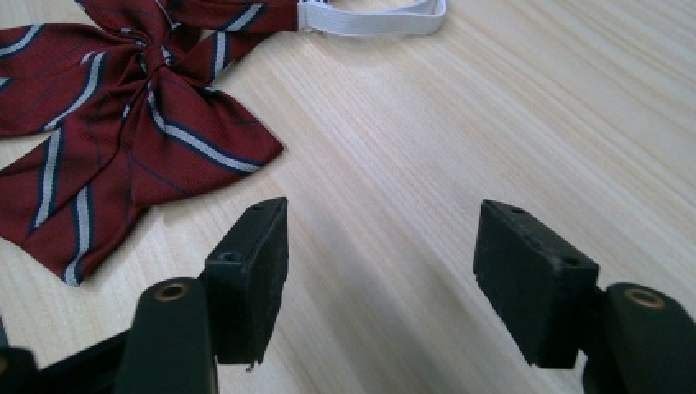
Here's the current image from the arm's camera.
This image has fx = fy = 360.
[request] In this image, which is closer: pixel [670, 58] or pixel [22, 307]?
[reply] Of pixel [670, 58] and pixel [22, 307], the one in front from the camera's view is pixel [22, 307].
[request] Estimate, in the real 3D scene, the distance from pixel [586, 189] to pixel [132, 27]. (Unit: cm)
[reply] Measured point to point, pixel [586, 189] and pixel [132, 27] are 21 cm apart.
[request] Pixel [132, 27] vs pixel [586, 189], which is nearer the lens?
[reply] In the comparison between pixel [132, 27] and pixel [586, 189], the closer to the camera is pixel [586, 189].
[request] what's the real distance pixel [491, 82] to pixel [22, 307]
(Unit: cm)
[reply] The actual distance between pixel [491, 82] and pixel [22, 307] is close to 21 cm.
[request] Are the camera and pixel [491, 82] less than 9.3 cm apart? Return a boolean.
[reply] False
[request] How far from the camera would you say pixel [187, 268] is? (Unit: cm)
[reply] The estimated depth of pixel [187, 268] from the camera is 13 cm.
